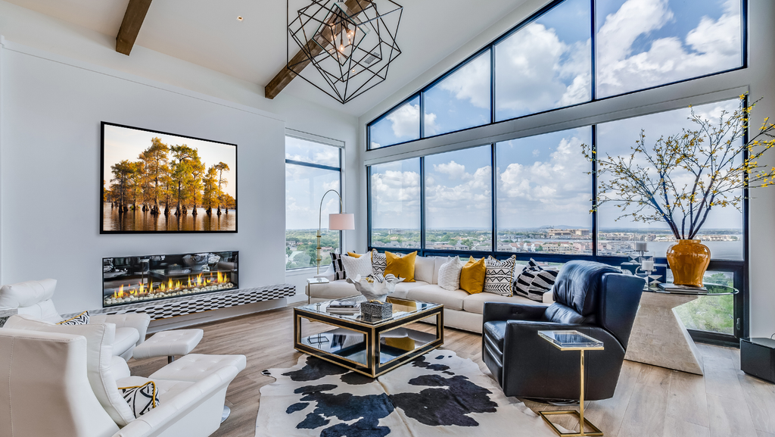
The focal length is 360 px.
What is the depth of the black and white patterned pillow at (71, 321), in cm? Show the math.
Opposite edges: (57, 324), (87, 311)
Real size: about 19.4 cm
Size in the image = sqrt((87 - 57)^2 + (324 - 311)^2) = 33 px
Depth = focal length * real size / size in the image = 360 * 19.4 / 33 = 211.6 cm
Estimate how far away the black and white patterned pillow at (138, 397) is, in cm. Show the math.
Opposite edges: (119, 387), (137, 418)
Real size: about 14.6 cm
Size in the image = sqrt((137 - 119)^2 + (418 - 387)^2) = 36 px
Depth = focal length * real size / size in the image = 360 * 14.6 / 36 = 146.0 cm
